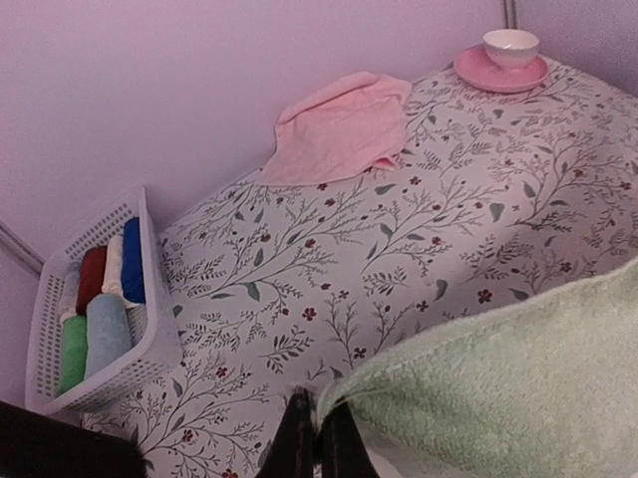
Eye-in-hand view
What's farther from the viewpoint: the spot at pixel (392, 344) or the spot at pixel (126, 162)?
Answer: The spot at pixel (126, 162).
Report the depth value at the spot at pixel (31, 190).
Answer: 0.452 m.
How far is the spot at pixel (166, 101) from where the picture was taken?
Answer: 0.489 m.
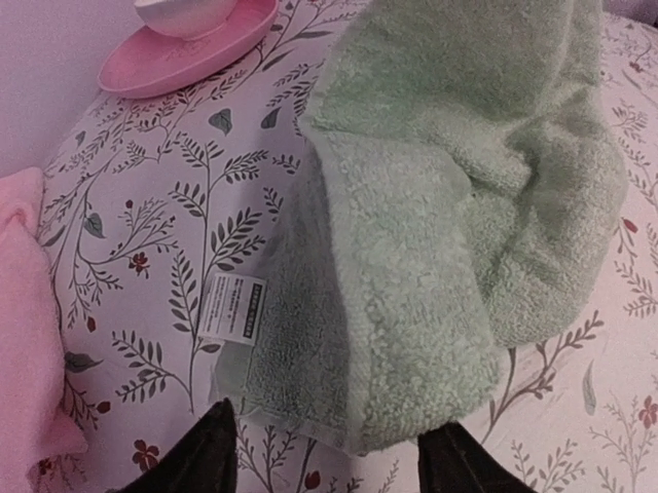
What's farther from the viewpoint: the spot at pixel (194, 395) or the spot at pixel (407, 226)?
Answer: The spot at pixel (194, 395).
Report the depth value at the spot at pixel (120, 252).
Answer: 0.191 m.
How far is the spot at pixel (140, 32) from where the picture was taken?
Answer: 0.318 m.
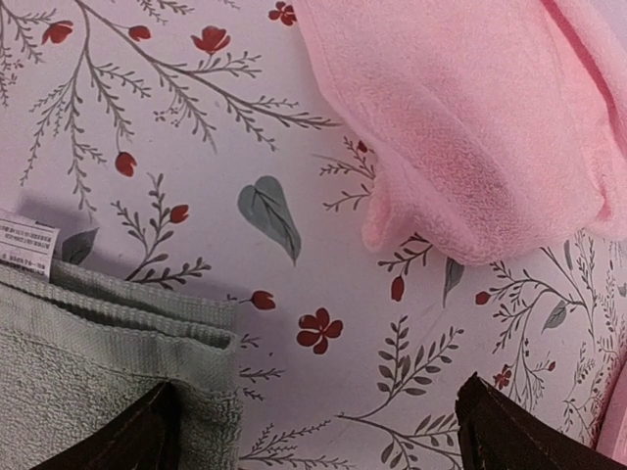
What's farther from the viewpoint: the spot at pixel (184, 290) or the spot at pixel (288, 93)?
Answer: The spot at pixel (288, 93).
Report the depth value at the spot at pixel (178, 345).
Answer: 0.092 m.
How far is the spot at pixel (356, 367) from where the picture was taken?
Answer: 0.120 m.
